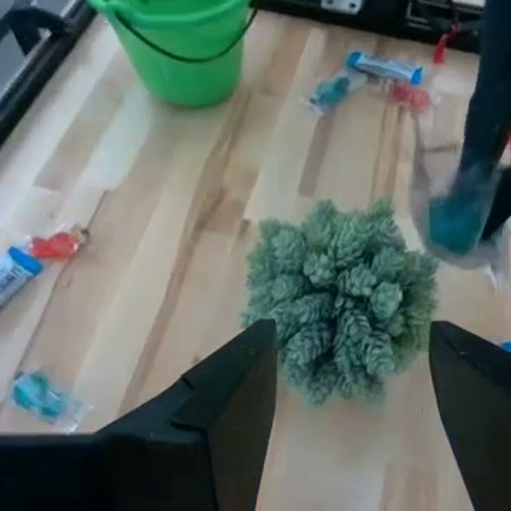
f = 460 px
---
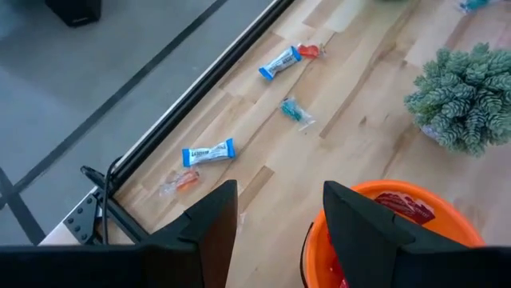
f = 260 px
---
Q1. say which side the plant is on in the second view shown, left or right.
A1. Right.

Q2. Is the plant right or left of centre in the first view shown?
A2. Right.

